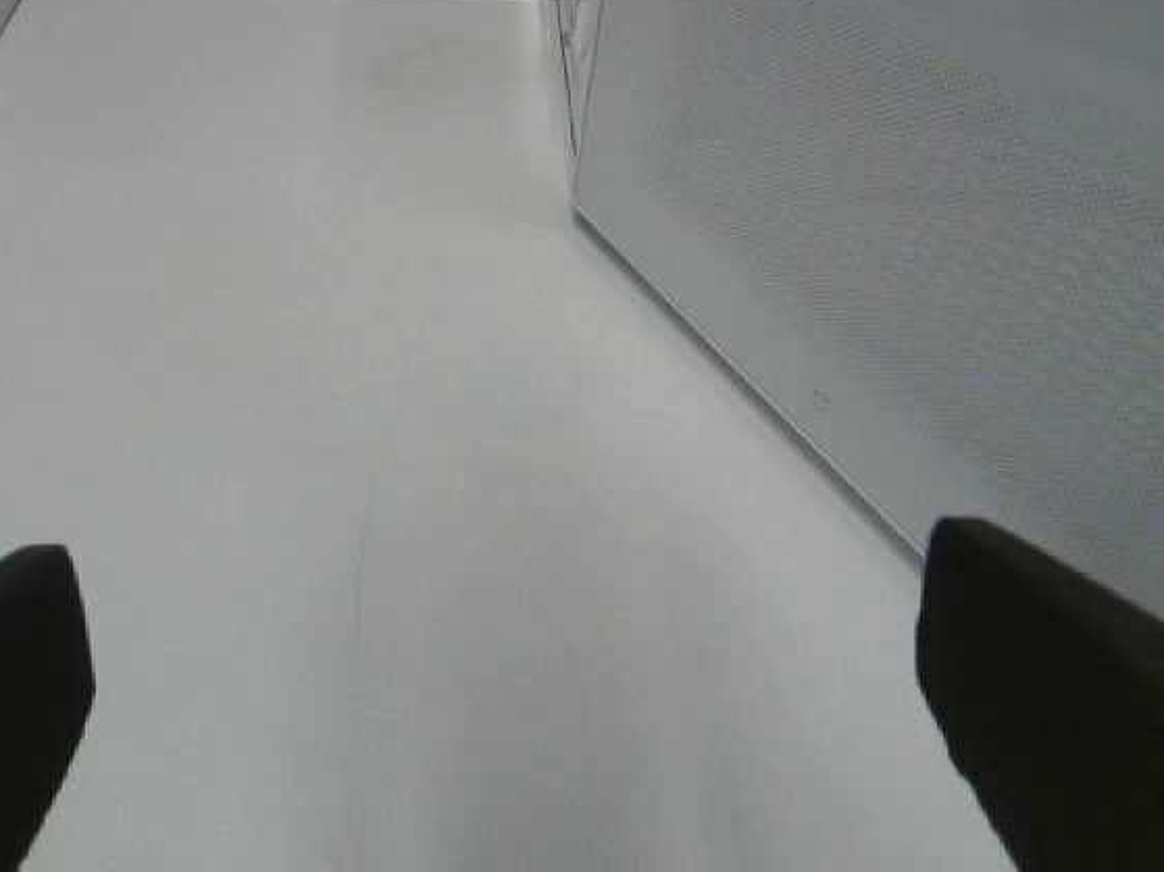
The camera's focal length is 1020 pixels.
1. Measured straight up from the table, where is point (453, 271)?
0 mm
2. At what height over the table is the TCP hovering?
243 mm
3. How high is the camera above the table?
353 mm
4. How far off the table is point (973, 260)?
134 mm
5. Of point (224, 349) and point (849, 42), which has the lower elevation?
point (224, 349)
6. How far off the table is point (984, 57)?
194 mm
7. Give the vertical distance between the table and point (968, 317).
114 mm
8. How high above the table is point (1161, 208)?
183 mm
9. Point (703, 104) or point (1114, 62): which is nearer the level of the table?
point (703, 104)
